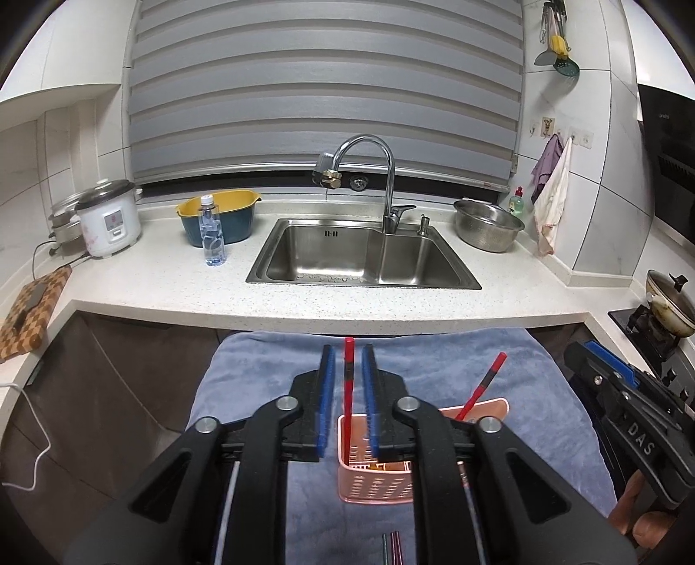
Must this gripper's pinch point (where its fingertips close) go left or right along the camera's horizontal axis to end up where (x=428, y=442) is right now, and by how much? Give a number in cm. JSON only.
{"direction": "right", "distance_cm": 2.1}

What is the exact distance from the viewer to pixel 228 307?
0.501 m

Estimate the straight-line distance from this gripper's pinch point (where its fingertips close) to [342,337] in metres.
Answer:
0.396

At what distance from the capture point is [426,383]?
429mm

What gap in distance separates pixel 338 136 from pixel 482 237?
2.026 feet

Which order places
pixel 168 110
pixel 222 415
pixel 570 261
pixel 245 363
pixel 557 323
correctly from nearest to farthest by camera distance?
pixel 222 415 → pixel 245 363 → pixel 557 323 → pixel 570 261 → pixel 168 110

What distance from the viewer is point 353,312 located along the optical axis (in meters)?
0.517

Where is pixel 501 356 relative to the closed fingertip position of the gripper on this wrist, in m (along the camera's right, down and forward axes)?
(0.151, 0.038, 0.094)

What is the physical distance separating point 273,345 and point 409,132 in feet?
2.831

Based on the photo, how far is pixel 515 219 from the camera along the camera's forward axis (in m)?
0.829

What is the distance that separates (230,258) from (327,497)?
1.978 ft

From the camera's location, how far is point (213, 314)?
1.578ft

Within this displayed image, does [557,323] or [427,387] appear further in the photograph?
[557,323]

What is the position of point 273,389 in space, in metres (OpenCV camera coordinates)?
(-0.124, 0.180, 0.412)

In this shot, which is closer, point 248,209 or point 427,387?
point 427,387

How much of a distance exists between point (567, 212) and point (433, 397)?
77.1 centimetres

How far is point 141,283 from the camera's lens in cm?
53.9

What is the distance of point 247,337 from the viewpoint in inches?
19.63

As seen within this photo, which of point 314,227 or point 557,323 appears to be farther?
point 314,227

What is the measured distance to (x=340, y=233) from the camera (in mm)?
937

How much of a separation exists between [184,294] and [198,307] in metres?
0.072

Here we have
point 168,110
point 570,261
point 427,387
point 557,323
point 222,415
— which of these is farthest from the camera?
point 168,110

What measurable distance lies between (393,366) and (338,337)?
0.400ft

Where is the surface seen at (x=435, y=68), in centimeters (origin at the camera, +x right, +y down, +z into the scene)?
(32.5, -80.1, 72.1)

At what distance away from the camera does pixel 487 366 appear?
0.456 meters

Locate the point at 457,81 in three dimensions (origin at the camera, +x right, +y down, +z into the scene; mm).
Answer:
(421, -770, 748)

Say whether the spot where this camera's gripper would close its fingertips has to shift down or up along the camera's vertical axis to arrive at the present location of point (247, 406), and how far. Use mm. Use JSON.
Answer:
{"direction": "down", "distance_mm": 165}
